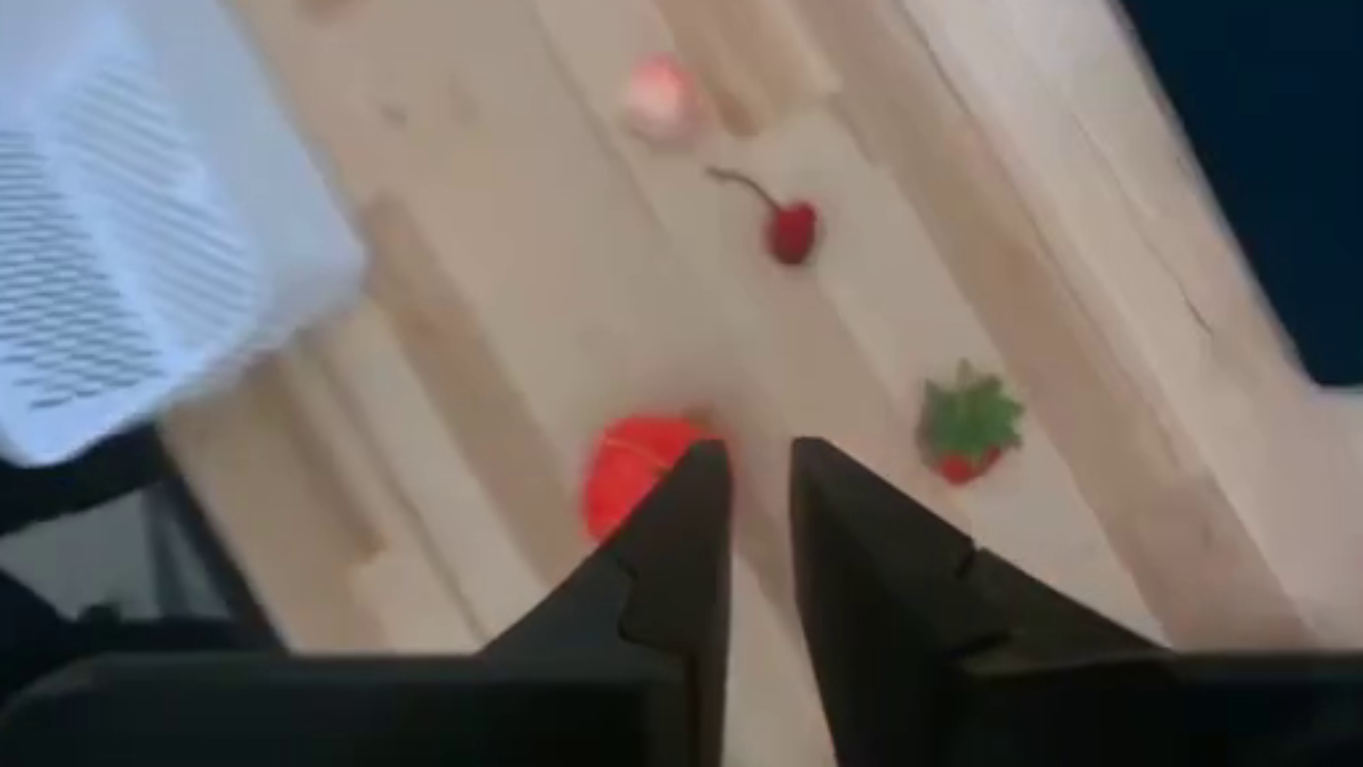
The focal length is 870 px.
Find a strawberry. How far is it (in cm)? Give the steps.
Location: (967, 419)
Opposite edges: (921, 454), (1006, 386)
Apparent span = sqrt((1006 - 921)**2 + (454 - 386)**2) = 109 px
True span ~ 4.2 cm
Depth = focal length * true span / apparent span = 870 * 4.2 / 109 = 33.5 cm
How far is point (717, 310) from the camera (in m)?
0.353
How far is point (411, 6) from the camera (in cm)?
36.7
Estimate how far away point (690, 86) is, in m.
0.343
